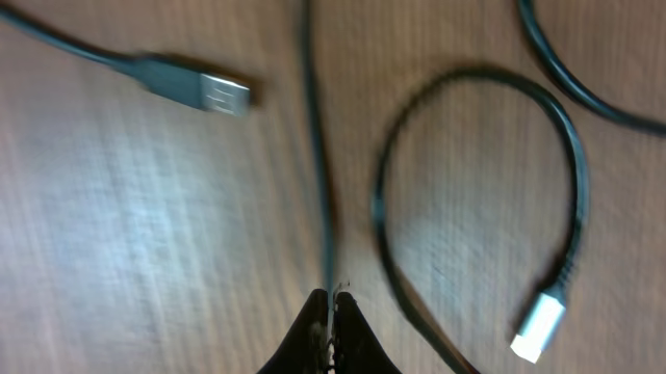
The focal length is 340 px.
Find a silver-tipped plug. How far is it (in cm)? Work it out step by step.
Location: (537, 330)
Edges: (521, 356), (560, 290)
Size in pixels = sqrt((560 - 521)**2 + (356 - 290)**2) = 77 px
Actual size ~ 3.3 cm
Distance from the camera = focal length * actual size / size in pixels = 340 * 3.3 / 77 = 14.6 cm
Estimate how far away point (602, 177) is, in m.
0.13
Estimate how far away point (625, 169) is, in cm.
12.7
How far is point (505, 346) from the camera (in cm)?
14.2
